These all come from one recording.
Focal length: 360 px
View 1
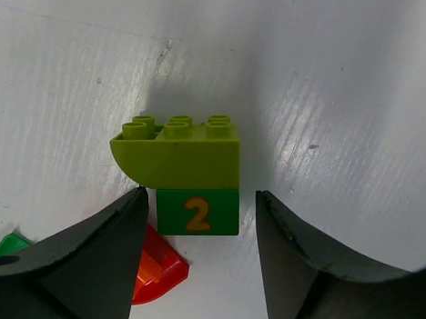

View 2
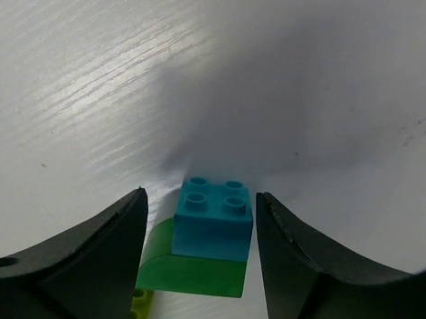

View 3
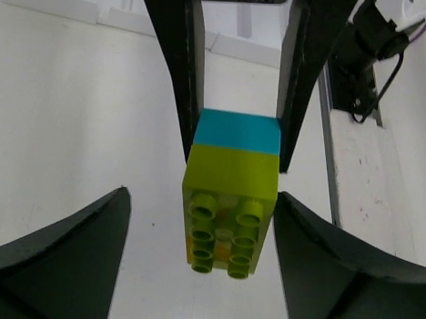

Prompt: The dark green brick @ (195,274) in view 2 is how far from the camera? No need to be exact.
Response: approx. 14 centimetres

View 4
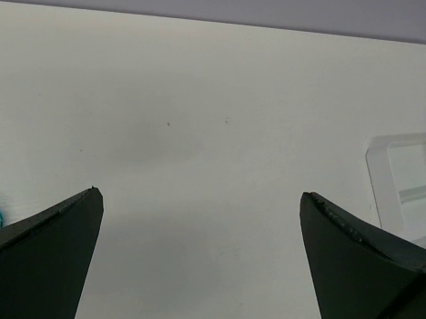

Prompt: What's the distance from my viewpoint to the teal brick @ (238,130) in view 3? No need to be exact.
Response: approx. 13 centimetres

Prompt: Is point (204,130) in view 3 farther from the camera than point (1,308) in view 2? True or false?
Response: true

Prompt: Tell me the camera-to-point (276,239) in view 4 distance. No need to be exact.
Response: approx. 47 centimetres

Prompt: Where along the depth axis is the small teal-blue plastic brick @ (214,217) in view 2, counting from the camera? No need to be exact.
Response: approx. 13 centimetres

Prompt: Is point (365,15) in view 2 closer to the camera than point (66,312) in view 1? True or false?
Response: false

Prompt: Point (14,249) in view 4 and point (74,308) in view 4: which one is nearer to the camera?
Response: point (14,249) in view 4

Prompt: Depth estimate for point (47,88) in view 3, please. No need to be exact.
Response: approx. 44 centimetres

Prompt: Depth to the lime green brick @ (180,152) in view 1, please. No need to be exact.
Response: approx. 13 centimetres

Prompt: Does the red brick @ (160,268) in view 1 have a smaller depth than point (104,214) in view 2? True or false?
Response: false

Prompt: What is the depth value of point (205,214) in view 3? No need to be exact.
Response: approx. 12 centimetres

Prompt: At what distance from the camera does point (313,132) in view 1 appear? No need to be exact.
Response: approx. 16 centimetres

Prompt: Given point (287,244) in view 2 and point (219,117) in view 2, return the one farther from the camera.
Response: point (219,117) in view 2

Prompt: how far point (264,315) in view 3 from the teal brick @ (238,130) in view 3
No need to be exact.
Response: approx. 36 centimetres

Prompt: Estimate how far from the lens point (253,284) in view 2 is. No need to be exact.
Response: approx. 19 centimetres

